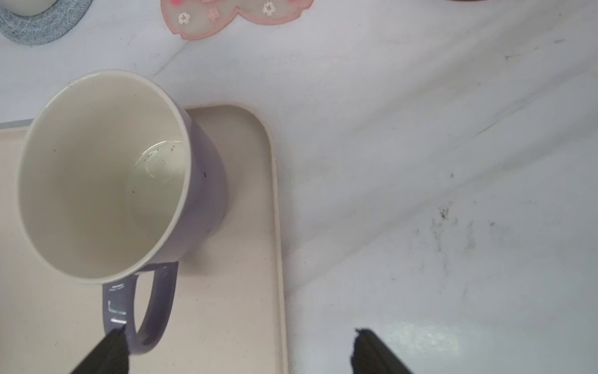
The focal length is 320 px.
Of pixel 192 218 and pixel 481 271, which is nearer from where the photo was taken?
pixel 192 218

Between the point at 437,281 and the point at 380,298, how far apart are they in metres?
0.03

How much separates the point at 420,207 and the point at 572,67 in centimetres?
11.5

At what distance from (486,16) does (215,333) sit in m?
0.25

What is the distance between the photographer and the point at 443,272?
203 millimetres

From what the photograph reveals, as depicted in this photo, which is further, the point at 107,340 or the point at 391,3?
the point at 391,3

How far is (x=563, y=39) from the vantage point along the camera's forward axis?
0.22m

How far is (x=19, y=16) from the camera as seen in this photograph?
0.22 metres

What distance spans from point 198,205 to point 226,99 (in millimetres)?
106

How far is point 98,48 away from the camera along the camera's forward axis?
22.5 centimetres

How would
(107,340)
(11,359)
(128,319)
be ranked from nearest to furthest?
1. (107,340)
2. (128,319)
3. (11,359)

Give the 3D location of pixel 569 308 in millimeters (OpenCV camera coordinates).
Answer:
(138, 59, 201)

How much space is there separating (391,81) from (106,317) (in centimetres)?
20.4

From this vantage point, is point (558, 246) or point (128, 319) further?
point (558, 246)

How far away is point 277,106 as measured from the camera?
21.6 cm

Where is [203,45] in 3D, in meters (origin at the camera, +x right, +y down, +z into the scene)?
(-0.072, -0.099, 0.222)

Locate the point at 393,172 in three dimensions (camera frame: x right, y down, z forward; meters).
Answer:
(0.055, -0.009, 0.210)

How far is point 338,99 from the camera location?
0.708ft

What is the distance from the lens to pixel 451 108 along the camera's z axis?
213 mm

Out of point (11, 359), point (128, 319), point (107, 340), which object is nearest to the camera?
point (107, 340)

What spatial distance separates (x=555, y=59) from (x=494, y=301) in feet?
0.45

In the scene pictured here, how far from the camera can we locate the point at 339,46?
0.720 ft

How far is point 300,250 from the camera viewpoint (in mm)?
206
